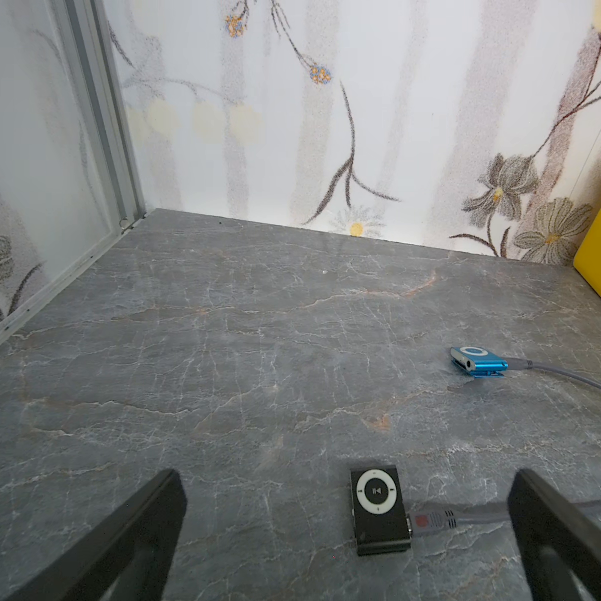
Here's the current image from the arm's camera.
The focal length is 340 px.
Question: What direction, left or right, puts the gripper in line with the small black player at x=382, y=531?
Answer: right

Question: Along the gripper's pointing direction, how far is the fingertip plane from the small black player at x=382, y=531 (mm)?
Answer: 42

